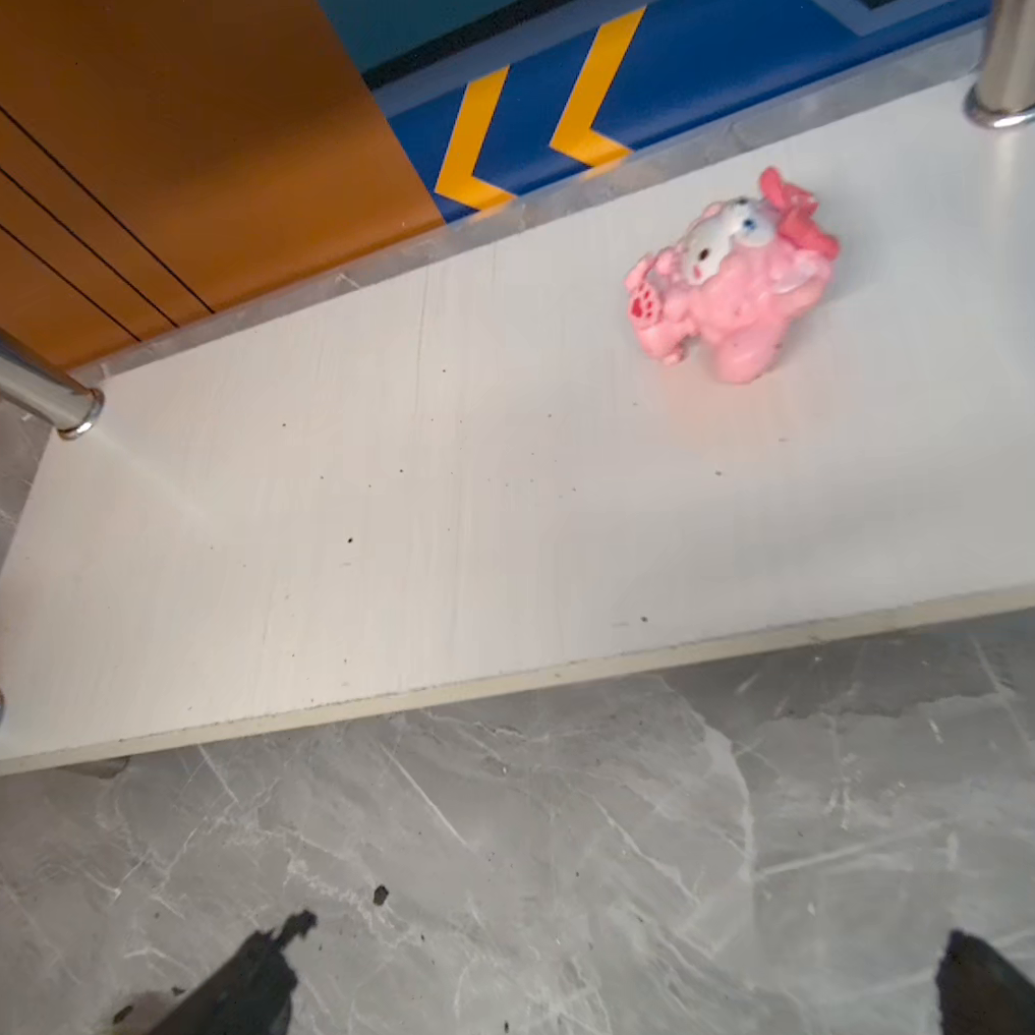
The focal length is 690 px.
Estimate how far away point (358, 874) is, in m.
0.289
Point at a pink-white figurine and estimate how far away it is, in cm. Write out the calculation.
Location: (728, 280)
Edge pixels: (690, 226), (783, 342)
Apparent size = sqrt((783 - 690)^2 + (342 - 226)^2) = 149 px
Actual size: about 4.7 cm
Distance from the camera = focal length * actual size / apparent size = 690 * 4.7 / 149 = 21.8 cm
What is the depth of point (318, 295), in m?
0.459
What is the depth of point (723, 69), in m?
0.408
